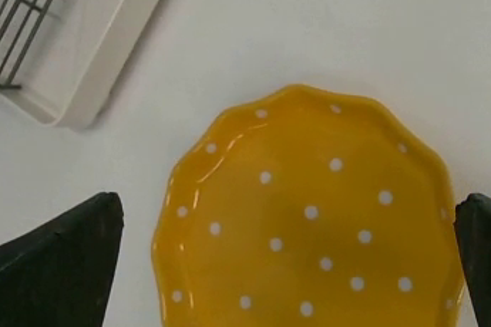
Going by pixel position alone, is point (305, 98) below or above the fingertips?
above
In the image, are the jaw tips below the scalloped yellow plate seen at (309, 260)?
no
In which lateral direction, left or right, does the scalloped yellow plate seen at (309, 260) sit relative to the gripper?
right
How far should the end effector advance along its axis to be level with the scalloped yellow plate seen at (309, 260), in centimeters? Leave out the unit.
7.5
